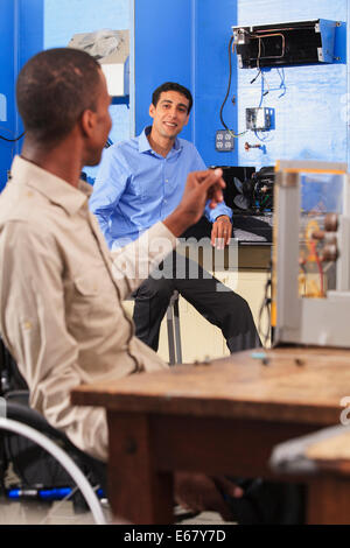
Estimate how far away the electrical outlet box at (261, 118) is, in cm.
527.7
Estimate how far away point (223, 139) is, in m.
5.445
